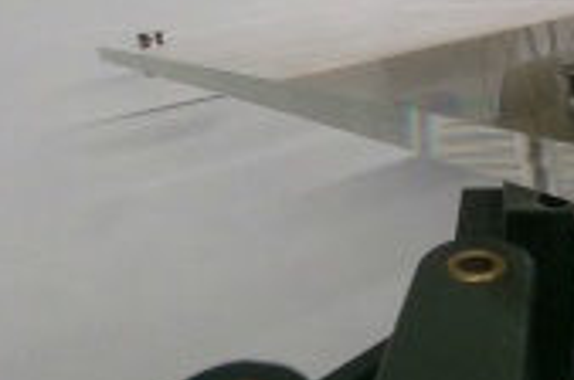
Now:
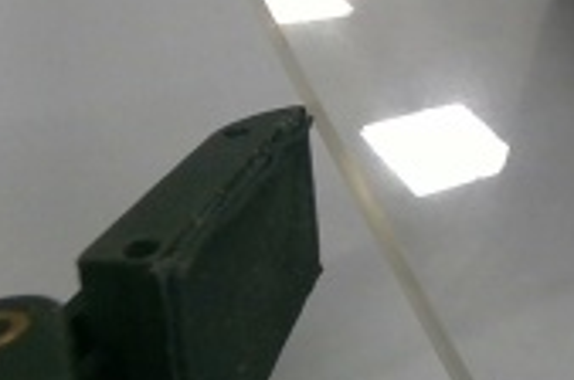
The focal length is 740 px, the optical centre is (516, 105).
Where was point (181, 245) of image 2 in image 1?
on the gripper
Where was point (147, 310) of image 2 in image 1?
on the gripper
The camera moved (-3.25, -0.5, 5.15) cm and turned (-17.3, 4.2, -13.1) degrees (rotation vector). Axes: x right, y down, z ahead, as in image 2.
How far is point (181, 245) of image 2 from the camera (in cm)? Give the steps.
In image 1: it moves with the camera, so can't triangulate
Depth ~ 6.4 cm
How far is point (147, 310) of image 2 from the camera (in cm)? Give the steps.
In image 1: it moves with the camera, so can't triangulate
Depth ~ 6.1 cm
